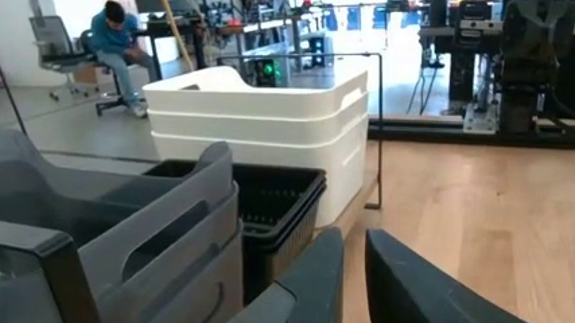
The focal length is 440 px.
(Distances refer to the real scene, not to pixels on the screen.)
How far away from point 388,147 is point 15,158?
1.825 ft

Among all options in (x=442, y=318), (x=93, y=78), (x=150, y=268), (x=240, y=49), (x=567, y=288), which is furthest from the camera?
(x=93, y=78)

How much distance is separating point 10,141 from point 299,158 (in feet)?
0.694

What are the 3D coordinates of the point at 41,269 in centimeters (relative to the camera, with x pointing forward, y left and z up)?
(13.0, 7.2, -3.2)

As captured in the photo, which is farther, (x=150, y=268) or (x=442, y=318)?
(x=150, y=268)

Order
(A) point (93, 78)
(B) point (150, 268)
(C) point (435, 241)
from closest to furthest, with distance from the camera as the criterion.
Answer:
(B) point (150, 268)
(C) point (435, 241)
(A) point (93, 78)

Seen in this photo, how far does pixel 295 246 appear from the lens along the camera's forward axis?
0.311m

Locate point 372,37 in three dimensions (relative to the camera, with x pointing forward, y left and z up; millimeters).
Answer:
(3573, -700, 1018)

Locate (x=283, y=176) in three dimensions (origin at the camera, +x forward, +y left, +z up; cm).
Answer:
(36.6, 0.3, -1.3)

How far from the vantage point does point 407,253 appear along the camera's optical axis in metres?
0.087

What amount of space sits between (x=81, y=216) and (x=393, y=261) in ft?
0.848

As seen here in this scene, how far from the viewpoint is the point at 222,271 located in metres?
0.215

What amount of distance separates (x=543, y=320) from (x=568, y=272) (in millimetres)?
78

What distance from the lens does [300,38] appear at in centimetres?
371.8

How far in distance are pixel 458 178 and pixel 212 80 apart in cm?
34.6

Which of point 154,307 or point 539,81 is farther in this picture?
point 539,81

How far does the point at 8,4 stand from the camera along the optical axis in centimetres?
451.6

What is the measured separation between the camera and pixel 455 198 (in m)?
0.522

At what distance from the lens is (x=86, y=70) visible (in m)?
4.441

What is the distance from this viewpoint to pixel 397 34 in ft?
11.318

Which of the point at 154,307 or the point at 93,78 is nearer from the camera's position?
the point at 154,307

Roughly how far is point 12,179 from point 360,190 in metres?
0.336

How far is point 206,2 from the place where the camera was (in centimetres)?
387.7
